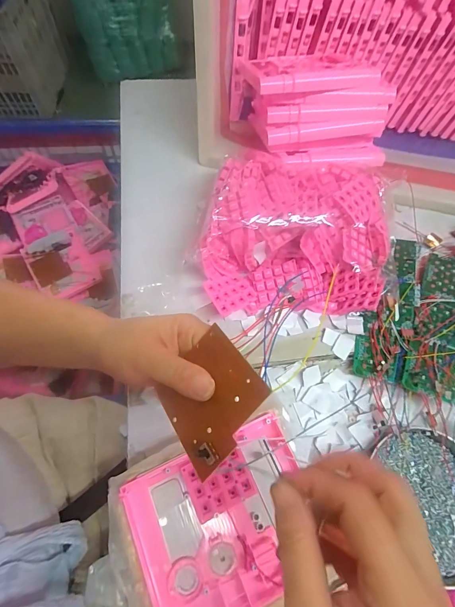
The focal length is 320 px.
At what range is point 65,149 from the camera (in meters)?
1.010

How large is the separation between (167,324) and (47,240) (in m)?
0.663

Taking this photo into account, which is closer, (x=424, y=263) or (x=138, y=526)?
(x=138, y=526)

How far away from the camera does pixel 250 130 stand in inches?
22.09

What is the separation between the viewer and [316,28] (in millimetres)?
476

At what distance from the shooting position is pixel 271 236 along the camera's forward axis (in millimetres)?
405

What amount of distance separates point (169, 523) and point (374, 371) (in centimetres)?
27.5

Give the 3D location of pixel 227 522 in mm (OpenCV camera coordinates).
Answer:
(0, 206, 299)

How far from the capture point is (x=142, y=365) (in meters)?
0.224

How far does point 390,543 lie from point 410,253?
1.351 ft

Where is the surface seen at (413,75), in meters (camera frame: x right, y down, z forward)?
(0.294, -0.360, 0.503)

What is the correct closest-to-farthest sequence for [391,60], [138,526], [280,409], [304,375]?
[138,526] < [280,409] < [304,375] < [391,60]

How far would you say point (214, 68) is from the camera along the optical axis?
47.3 centimetres

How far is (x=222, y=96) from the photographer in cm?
50.8

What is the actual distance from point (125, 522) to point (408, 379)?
0.333 metres

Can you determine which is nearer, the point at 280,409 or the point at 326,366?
the point at 280,409

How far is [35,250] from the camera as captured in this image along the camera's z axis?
0.748 metres

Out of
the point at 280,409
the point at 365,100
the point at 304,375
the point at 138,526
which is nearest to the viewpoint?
the point at 138,526

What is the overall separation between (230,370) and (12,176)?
39.12 inches

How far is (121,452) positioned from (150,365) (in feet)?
0.788

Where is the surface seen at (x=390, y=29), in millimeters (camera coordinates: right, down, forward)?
(237, -398, 462)

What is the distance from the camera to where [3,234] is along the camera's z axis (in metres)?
0.806

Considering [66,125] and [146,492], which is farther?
[66,125]
